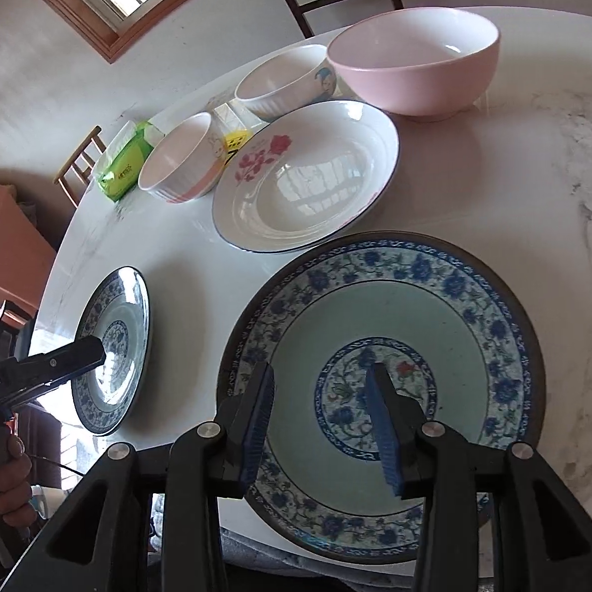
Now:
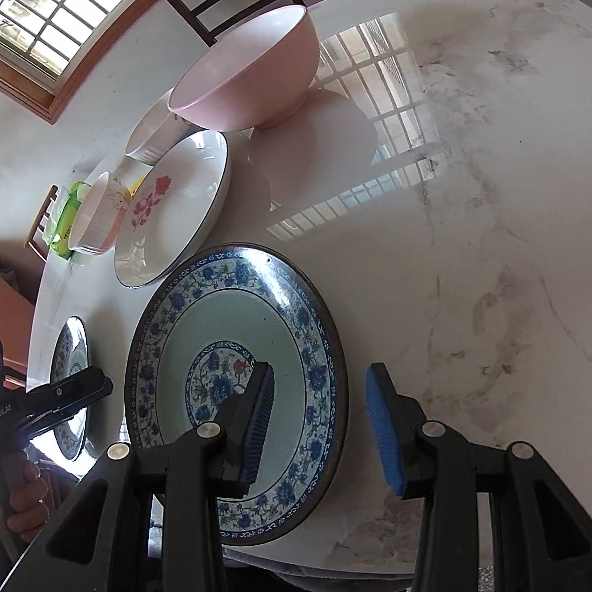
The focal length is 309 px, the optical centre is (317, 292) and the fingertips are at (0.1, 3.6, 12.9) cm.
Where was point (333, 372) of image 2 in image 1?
[530, 387]
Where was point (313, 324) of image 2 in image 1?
[510, 338]
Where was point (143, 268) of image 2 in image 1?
[262, 232]
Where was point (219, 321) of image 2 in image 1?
[379, 315]
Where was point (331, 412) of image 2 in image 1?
[521, 425]
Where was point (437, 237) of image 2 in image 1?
out of view
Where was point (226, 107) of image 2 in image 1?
[405, 88]
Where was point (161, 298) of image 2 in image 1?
[296, 272]
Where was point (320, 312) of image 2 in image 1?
[523, 328]
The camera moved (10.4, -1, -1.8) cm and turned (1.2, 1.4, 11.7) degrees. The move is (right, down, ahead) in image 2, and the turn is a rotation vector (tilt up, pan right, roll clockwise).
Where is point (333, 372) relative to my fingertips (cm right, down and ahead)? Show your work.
Match in image 1: (530, 387)
Lens distortion: too large to triangulate
Depth ≈ 14.1 cm
Right of the camera = (x − centre x) × depth / focal length = (333 − 317) × 14.1 / 309 = 0.7 cm
Down from the camera = (y − centre y) × depth / focal length = (372 − 292) × 14.1 / 309 = 3.7 cm
Offset = (right, down, depth) − fingertips = (0.7, 3.7, 14.1) − (0.1, 3.6, 12.9) = (0.6, 0.1, 1.2) cm
Between the fingers? maybe
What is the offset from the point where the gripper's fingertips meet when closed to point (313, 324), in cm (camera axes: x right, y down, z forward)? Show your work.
Match in image 1: (510, 338)
Lens distortion: too large to triangulate
Depth ≈ 15.9 cm
Right of the camera = (x − centre x) × depth / focal length = (313 − 317) × 15.9 / 309 = -0.2 cm
Down from the camera = (y − centre y) × depth / focal length = (324 − 292) × 15.9 / 309 = 1.6 cm
Offset = (right, down, depth) − fingertips = (-0.2, 1.6, 15.9) − (0.1, 3.6, 12.9) = (-0.3, -2.0, 3.0) cm
Between the fingers? no
